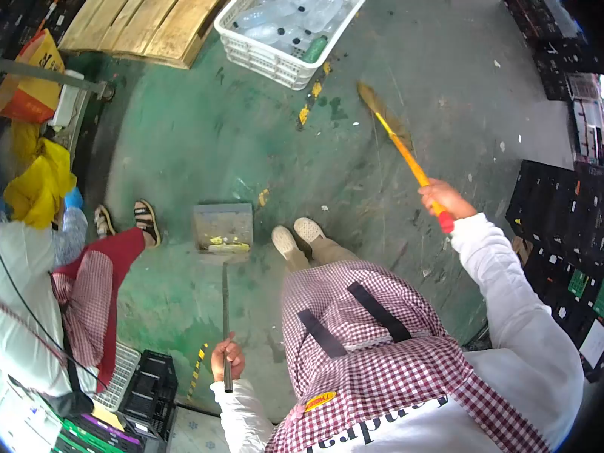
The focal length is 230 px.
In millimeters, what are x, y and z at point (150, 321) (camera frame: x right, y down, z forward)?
(-868, 561, 1059)

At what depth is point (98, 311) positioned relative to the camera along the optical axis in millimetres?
398

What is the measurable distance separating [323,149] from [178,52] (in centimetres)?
76.6

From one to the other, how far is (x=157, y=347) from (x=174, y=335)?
0.616 feet

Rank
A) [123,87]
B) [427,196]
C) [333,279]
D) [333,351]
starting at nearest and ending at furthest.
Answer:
[333,351]
[427,196]
[333,279]
[123,87]

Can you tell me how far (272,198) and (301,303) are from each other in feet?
1.884

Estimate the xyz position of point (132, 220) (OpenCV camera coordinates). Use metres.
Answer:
(-0.788, -0.024, 0.873)

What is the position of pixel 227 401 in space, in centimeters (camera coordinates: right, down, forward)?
(-14.1, 35.9, 35.5)

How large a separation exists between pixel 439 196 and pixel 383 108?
2.375ft

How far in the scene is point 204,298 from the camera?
107.2cm

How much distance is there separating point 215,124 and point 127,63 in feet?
2.061

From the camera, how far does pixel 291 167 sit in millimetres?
999

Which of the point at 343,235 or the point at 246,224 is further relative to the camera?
the point at 343,235

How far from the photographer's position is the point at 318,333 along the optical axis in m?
0.447

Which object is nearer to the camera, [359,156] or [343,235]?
[359,156]

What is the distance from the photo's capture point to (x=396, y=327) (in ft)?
1.290

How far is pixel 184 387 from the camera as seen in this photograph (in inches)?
46.99

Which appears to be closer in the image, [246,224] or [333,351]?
[333,351]

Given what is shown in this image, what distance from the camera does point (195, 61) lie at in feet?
2.462

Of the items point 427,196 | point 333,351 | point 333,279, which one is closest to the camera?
point 333,351

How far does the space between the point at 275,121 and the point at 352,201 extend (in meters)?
0.510

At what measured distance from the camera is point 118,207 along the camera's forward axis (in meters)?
0.829

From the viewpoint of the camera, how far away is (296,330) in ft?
1.664
